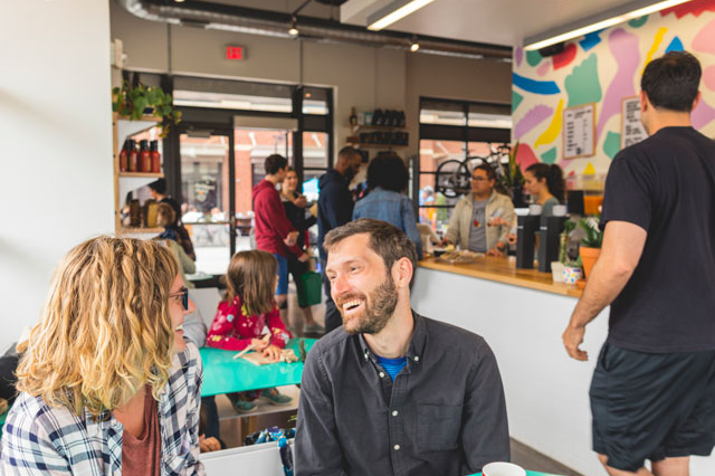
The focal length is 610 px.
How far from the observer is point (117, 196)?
12.3 feet

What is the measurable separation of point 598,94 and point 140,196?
617cm

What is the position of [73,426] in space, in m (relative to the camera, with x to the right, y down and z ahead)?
(-0.60, 0.39, 1.26)

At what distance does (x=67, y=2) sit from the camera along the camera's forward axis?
10.7 ft

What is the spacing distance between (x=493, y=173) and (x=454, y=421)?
3845mm

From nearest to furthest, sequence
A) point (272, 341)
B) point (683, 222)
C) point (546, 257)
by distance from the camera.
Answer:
point (683, 222), point (272, 341), point (546, 257)

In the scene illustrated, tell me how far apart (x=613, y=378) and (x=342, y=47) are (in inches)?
317

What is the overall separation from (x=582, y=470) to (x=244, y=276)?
79.8 inches

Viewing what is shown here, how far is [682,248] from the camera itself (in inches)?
81.8

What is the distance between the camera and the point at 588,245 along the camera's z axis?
3092 millimetres

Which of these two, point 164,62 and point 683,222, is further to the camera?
point 164,62

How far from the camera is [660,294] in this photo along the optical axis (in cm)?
210

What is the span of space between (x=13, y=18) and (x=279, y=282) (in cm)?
322

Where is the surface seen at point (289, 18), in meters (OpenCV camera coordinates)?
(-0.82, -2.65, 7.38)

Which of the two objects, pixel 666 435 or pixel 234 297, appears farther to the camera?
pixel 234 297

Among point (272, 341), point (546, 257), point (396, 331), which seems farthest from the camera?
point (546, 257)

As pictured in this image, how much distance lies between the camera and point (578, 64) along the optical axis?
21.0 feet

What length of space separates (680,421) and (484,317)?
182cm

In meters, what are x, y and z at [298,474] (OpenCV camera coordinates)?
(-0.16, 0.63, 1.60)

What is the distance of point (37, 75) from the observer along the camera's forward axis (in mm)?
3215

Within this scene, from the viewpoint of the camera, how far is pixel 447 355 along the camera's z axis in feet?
5.46

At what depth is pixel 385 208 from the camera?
4.30 m
